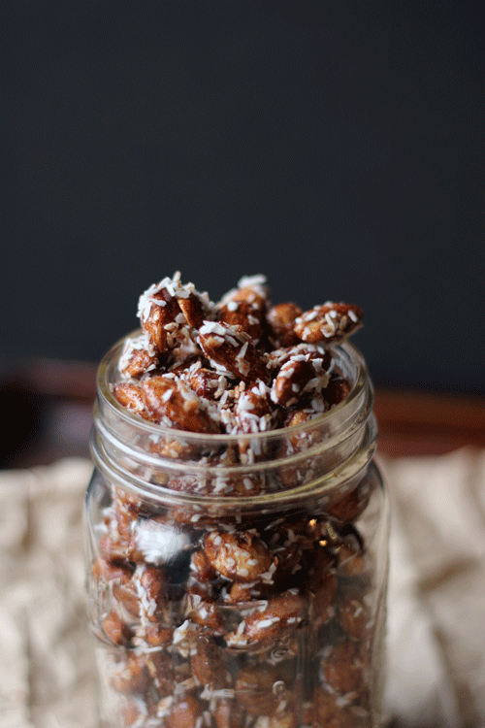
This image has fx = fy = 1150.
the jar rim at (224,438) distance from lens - 10.8 inches.
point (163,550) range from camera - 11.4 inches.
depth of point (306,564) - 11.3 inches.
